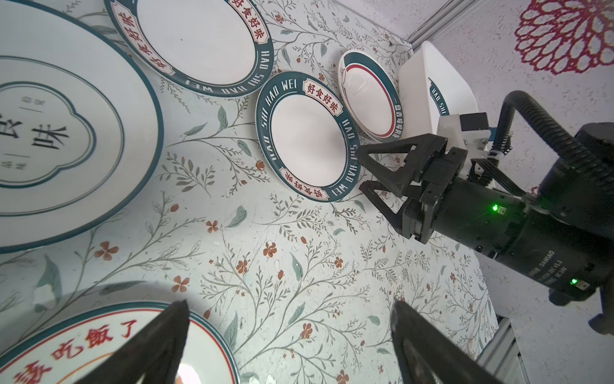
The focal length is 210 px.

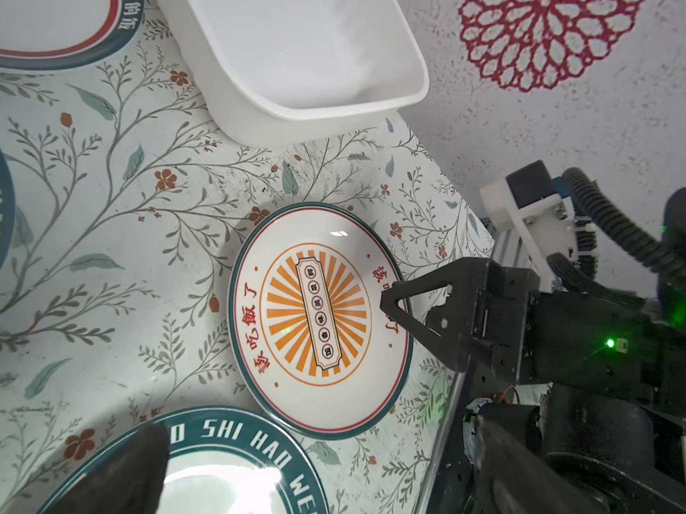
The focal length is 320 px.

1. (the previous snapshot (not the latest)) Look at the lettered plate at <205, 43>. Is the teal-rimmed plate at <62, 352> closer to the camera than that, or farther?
Closer.
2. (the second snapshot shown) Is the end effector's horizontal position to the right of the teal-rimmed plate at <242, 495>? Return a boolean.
True
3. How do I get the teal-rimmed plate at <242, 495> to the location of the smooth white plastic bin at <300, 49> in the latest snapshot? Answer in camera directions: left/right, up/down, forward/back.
2.8 cm right; 35.5 cm up; 13.2 cm forward.
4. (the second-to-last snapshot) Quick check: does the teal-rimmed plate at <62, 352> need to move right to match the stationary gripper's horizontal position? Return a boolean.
True
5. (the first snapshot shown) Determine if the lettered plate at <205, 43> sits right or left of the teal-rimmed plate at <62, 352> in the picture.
Right.
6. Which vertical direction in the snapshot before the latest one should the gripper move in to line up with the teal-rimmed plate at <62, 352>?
Down.
